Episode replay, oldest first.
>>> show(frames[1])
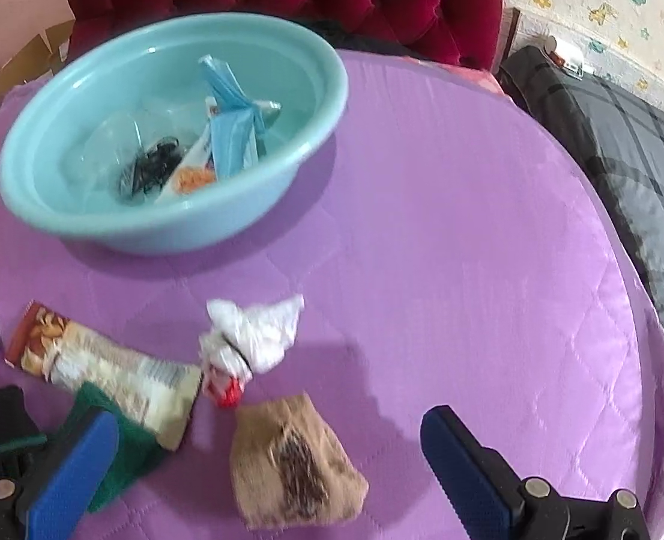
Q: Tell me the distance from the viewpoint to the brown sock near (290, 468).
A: Depth: 15.7 centimeters.
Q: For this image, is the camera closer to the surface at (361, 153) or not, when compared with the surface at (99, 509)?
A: No.
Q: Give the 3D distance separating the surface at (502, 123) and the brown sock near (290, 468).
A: Close to 38.6 centimeters.
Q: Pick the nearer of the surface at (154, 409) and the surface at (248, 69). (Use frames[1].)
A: The surface at (154, 409) is the nearer one.
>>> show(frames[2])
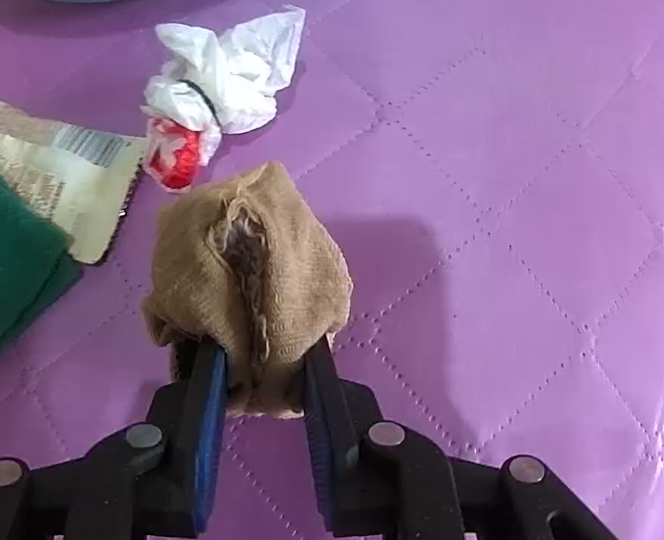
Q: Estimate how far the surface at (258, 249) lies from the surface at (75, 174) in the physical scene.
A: ~9.5 centimeters
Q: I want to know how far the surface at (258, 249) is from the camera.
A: 11.3 centimeters from the camera.
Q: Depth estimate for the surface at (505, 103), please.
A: 17.7 centimeters or so.
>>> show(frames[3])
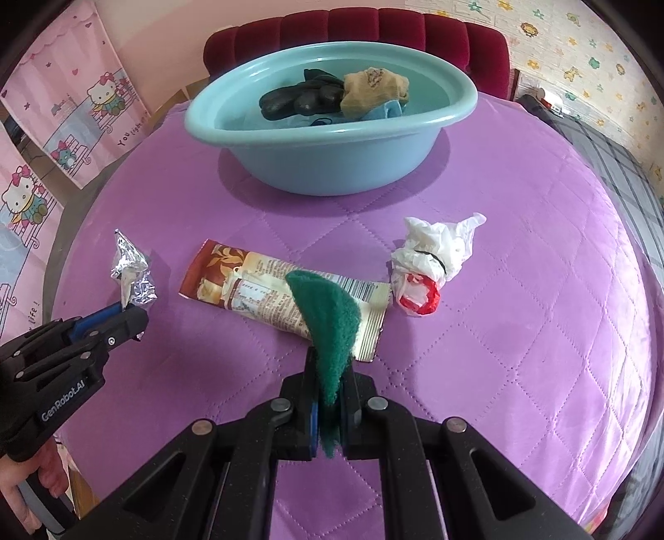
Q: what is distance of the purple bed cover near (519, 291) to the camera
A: About 15.7 centimeters from the camera.
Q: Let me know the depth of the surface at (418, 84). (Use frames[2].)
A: Roughly 18.0 centimeters.
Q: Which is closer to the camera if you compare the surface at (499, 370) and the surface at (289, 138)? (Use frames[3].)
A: The surface at (289, 138) is closer.
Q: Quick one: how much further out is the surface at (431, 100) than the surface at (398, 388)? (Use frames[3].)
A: The surface at (431, 100) is farther by 5.2 centimeters.
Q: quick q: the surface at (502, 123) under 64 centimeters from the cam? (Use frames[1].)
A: Yes.
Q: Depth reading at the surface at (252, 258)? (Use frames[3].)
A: About 18.8 centimeters.
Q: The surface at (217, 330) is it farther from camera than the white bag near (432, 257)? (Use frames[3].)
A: Yes.
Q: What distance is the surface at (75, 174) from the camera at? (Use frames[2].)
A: That's 15.5 centimeters.
